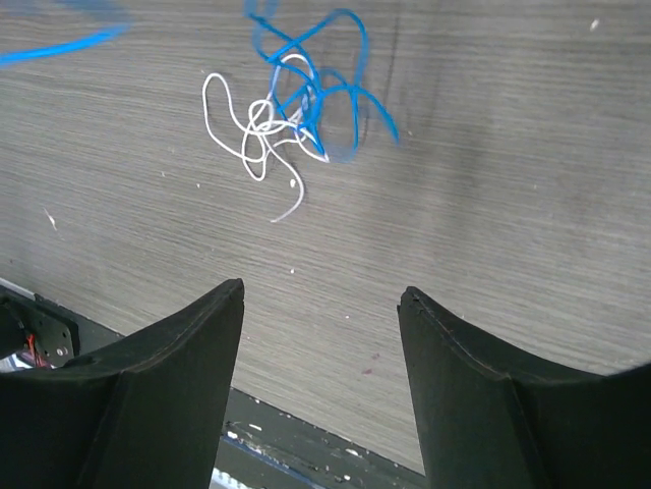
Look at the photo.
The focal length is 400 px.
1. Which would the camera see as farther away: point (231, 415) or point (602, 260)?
point (231, 415)
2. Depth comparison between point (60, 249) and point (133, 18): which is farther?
point (60, 249)
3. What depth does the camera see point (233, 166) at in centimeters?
roughly 27.5 centimeters
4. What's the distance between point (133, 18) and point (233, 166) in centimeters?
roughly 12.4 centimeters
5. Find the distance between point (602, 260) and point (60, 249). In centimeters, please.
roughly 45.0 centimeters
